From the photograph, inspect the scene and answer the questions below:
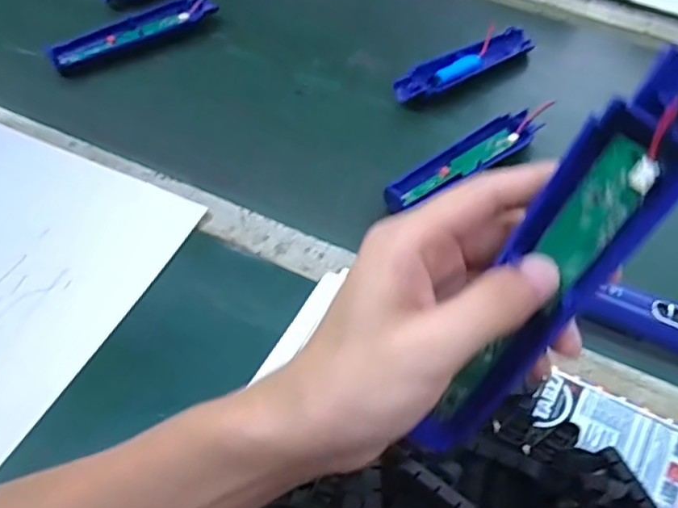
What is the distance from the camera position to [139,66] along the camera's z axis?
2.104 ft

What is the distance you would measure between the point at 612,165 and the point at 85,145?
479 mm

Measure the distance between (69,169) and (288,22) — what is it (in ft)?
0.95

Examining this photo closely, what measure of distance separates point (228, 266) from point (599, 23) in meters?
0.51

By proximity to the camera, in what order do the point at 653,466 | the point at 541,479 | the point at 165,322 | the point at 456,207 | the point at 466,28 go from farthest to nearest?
1. the point at 466,28
2. the point at 165,322
3. the point at 653,466
4. the point at 541,479
5. the point at 456,207

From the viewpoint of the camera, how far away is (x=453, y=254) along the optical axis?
0.778 ft

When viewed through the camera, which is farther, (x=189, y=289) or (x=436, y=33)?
(x=436, y=33)

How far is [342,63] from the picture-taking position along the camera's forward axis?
64.1 cm

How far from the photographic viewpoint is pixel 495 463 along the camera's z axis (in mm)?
322

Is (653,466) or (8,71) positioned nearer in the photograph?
(653,466)

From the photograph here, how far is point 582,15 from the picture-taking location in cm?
69.6

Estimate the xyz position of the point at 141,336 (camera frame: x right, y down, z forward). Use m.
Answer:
(-0.140, 0.060, 0.436)

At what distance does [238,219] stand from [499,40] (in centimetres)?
34.4

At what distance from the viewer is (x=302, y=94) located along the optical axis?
24.38 inches

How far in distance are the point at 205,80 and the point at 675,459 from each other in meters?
0.53

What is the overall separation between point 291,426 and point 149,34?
0.54 meters

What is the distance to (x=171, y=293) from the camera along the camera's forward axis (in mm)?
456

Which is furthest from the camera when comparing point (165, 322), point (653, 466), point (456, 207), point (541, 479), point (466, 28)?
point (466, 28)

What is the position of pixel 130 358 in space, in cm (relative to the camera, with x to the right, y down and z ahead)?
(-14.5, 7.4, 42.7)

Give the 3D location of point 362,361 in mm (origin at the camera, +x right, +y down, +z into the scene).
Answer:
(8, 38, 212)

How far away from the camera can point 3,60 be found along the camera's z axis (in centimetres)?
61.7

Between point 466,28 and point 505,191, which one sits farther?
point 466,28

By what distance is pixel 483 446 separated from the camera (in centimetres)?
33.6
